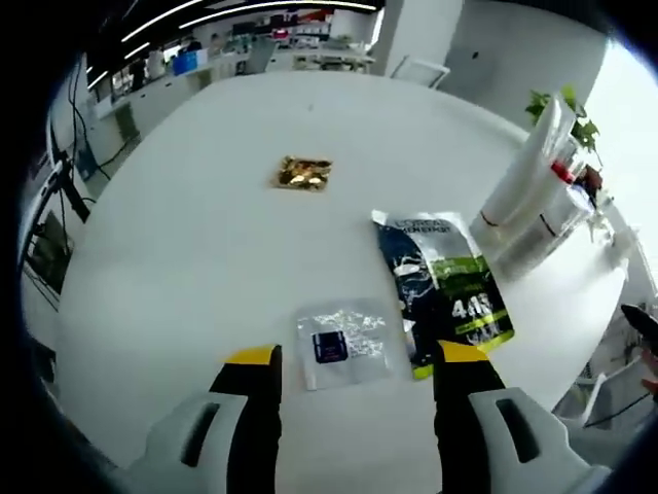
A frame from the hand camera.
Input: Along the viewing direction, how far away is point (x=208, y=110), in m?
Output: Depth: 0.363 m.
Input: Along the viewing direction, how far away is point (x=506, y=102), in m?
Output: Depth: 1.541 m.
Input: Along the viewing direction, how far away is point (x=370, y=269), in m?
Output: Depth: 0.184 m.
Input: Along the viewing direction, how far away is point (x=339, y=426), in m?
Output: Depth: 0.112 m.
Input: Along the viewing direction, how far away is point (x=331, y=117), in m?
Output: Depth: 0.353 m.
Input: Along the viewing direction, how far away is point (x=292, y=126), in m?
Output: Depth: 0.317 m.
